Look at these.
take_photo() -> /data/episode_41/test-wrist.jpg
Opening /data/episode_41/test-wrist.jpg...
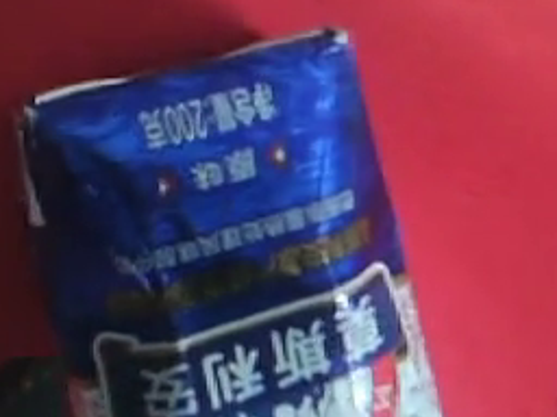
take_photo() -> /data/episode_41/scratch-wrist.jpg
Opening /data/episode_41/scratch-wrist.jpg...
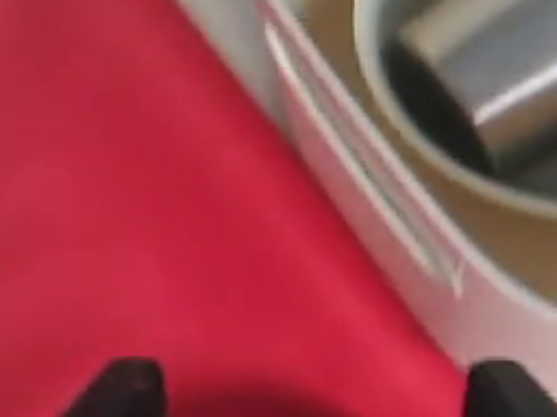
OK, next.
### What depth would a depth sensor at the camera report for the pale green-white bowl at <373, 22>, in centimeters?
31.4 cm

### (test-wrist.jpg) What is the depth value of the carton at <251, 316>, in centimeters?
14.0 cm

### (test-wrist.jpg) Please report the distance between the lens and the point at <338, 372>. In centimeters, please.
14.3 cm

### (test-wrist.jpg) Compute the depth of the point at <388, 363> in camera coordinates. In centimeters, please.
14.8 cm

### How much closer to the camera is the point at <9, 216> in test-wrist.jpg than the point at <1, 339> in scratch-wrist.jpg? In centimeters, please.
16.7 cm

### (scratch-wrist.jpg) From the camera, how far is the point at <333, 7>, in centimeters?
33.9 cm

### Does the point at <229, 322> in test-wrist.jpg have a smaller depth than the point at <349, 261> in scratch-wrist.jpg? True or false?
True

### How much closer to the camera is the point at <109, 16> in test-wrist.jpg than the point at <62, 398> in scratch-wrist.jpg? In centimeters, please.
15.9 cm

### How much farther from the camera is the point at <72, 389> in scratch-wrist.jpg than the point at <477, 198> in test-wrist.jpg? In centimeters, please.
14.0 cm

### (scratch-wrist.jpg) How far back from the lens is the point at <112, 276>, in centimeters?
34.2 cm

